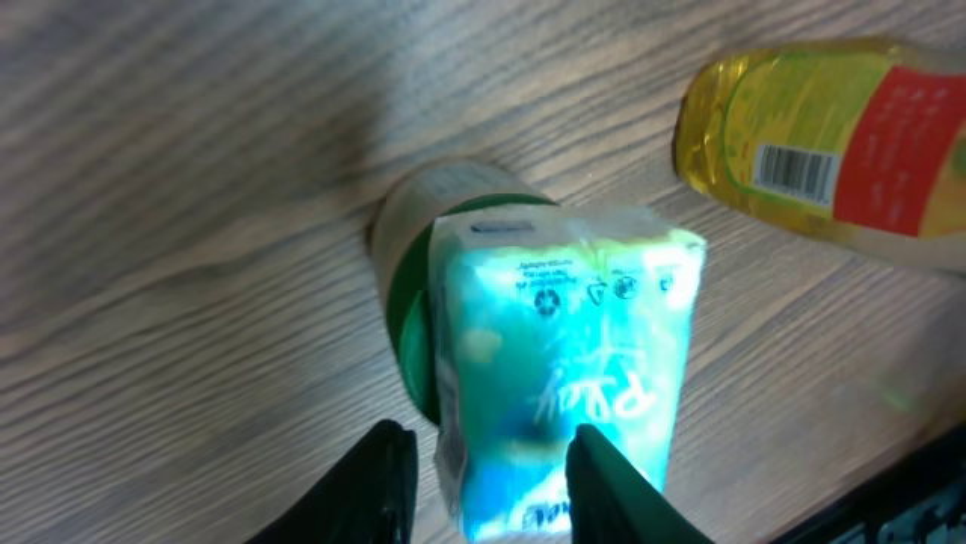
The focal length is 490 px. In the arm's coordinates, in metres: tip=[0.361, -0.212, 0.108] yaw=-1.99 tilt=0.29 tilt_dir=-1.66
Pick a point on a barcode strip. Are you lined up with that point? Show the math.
Barcode strip: pixel (796, 173)
Spot straight below the gripper: (479, 446)
Offset right in the picture ≈ 0.116 m
Offset up in the picture ≈ 0.041 m
Picture right, in the arm's axes = (cos(yaw), sin(yaw)) = (cos(-1.99), sin(-1.99)) = (-0.407, -0.913)
Picture up, in the arm's axes = (-sin(yaw), cos(yaw)) = (0.913, -0.407)
Move = offset right × picture right + offset up × picture up = 0.116 × (-0.407, -0.913) + 0.041 × (0.913, -0.407) = (-0.010, -0.123) m
Goal = tip + move = (0.361, -0.212) + (-0.010, -0.123) = (0.351, -0.335) m
Length of the move = √((-0.010)² + (-0.123)²) = 0.123 m
Lined up (within 0.02 m)? 0.123 ≥ 0.02, so no
